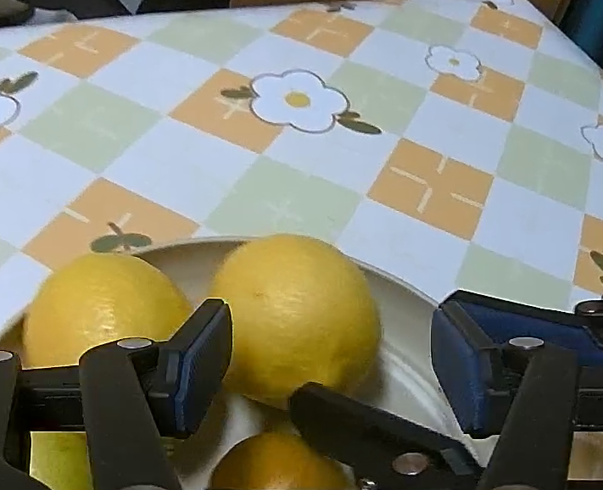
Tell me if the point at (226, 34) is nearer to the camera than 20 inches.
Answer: yes
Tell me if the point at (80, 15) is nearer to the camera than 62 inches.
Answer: yes
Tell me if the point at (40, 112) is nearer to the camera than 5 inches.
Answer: no
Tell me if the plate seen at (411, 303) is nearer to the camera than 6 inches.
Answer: no
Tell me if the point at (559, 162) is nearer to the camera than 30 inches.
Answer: yes
